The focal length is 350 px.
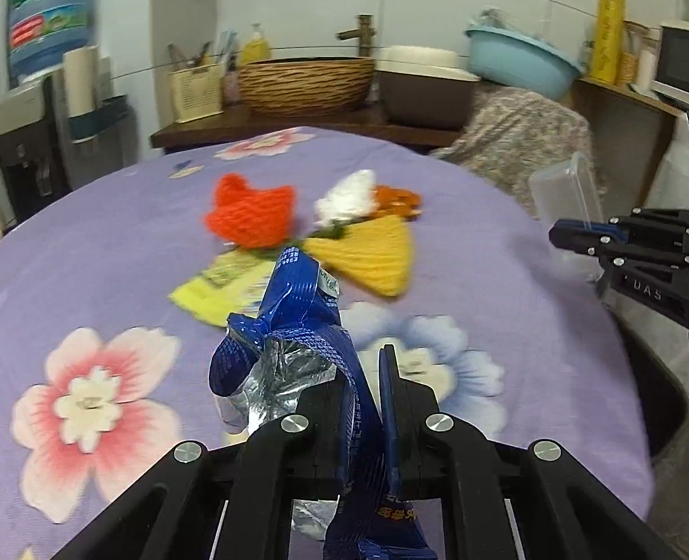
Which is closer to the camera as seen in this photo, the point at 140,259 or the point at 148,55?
the point at 140,259

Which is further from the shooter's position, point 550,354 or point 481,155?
point 481,155

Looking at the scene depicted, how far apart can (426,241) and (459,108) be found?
51.5cm

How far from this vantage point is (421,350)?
232 millimetres

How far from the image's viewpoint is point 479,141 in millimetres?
702

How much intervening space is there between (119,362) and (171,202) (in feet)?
0.735

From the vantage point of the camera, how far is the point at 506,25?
651 millimetres

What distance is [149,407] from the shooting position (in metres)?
0.185

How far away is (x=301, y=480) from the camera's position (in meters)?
0.063

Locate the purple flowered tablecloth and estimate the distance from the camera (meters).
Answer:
(82, 240), 0.319 meters

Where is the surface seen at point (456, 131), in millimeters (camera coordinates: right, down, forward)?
(252, -340, 716)

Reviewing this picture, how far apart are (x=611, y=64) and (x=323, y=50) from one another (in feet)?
3.185

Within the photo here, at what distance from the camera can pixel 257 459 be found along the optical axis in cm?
6.3

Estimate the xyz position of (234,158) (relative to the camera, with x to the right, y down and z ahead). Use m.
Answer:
(-0.158, -0.170, 0.456)

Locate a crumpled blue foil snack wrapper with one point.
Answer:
(304, 318)

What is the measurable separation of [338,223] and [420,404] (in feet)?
0.813

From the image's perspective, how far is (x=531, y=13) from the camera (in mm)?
810

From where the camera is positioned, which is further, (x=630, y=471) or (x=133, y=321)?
(x=133, y=321)

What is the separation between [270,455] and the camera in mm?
65
